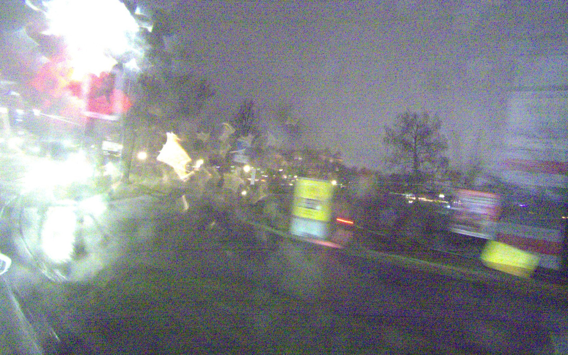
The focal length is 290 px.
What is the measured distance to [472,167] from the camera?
951 cm

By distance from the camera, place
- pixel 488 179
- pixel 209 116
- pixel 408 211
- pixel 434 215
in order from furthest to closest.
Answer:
1. pixel 209 116
2. pixel 408 211
3. pixel 434 215
4. pixel 488 179

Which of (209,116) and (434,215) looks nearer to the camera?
(434,215)

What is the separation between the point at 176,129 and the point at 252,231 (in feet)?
71.5

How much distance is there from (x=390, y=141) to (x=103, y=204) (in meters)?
31.5

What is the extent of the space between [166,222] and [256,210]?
501 centimetres

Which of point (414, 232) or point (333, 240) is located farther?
point (414, 232)

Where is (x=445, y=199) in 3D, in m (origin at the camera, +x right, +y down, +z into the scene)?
(4.64, 0.40, 8.45)

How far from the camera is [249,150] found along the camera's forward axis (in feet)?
41.0

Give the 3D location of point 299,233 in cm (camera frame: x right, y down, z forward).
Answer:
(35, 118, 739)

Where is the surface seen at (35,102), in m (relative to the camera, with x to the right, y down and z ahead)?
(-31.68, -10.11, 37.00)

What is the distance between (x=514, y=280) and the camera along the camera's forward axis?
571 cm

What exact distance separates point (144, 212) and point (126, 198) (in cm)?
336

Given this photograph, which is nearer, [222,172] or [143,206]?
[143,206]

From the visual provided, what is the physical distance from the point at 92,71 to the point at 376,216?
9191 millimetres

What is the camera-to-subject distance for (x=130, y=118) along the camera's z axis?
15495 mm

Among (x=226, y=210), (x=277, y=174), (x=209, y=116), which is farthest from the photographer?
(x=277, y=174)

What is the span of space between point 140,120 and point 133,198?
974 centimetres

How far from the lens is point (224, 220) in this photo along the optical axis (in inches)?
344

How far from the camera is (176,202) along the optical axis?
11.7m

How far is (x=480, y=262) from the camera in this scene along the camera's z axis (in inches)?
326

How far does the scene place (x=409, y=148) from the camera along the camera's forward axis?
33905 millimetres

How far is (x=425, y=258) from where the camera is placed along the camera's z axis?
722 cm
